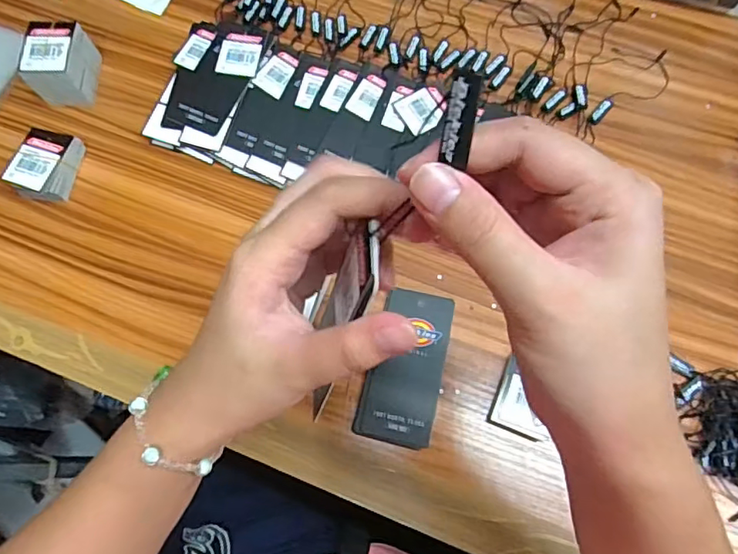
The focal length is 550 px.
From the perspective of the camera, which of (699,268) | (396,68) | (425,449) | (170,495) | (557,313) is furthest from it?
(396,68)

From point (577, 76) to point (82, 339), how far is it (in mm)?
462

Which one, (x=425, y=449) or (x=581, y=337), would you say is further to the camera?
(x=425, y=449)

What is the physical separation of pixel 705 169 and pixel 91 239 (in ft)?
1.673

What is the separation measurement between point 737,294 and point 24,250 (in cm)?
55.9

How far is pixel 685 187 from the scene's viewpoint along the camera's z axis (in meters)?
0.455

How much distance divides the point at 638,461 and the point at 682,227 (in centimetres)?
34.3

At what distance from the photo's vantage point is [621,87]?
0.478 metres

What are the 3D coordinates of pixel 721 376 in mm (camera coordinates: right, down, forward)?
(252, 71, 393)

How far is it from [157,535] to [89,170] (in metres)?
0.315

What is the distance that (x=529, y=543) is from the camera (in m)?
0.354

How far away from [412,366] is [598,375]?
0.236m

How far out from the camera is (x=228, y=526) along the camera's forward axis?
1.475 feet

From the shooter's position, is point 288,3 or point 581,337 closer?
point 581,337

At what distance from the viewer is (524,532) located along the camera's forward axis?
0.357m

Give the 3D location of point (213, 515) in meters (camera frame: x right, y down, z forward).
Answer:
(-0.130, 0.199, 0.461)

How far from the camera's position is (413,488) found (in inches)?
14.84

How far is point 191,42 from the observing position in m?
0.482

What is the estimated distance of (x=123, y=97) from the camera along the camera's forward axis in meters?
0.493

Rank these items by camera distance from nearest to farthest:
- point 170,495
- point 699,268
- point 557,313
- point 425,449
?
point 557,313 < point 170,495 < point 425,449 < point 699,268

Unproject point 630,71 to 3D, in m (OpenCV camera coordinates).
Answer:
(0.231, -0.182, 0.484)

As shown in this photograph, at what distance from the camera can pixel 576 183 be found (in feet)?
0.532

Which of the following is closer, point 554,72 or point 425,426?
point 425,426
